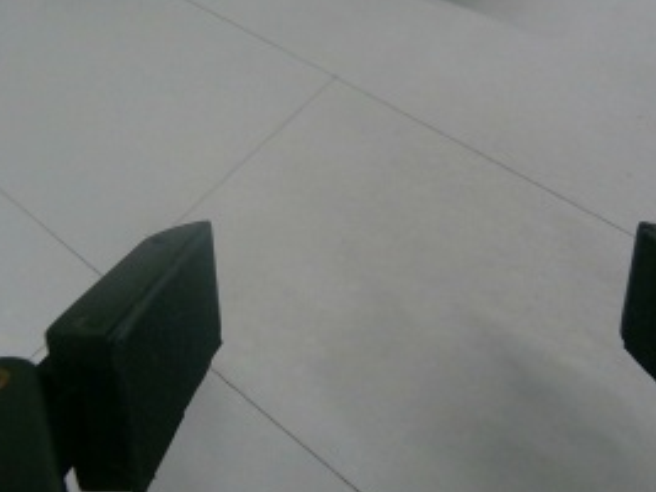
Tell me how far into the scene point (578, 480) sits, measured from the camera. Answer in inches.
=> It's 4.5 inches away.
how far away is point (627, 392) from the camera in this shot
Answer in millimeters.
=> Roughly 122 millimeters.
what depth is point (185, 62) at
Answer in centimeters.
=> It's 18.5 centimeters away.
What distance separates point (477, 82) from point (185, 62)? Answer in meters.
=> Straight line: 0.099 meters.
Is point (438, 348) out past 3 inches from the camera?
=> Yes.
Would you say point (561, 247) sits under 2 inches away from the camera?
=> No.
